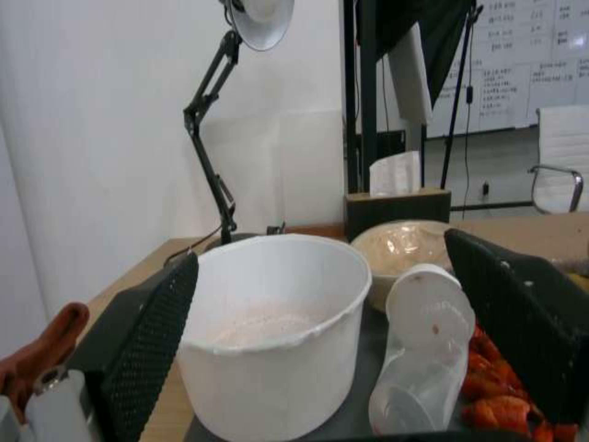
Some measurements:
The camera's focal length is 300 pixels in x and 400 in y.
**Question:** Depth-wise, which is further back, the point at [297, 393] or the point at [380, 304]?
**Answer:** the point at [380, 304]

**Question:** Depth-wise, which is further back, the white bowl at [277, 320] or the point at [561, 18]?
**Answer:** the point at [561, 18]

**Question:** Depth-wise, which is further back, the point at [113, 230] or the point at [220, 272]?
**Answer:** the point at [113, 230]

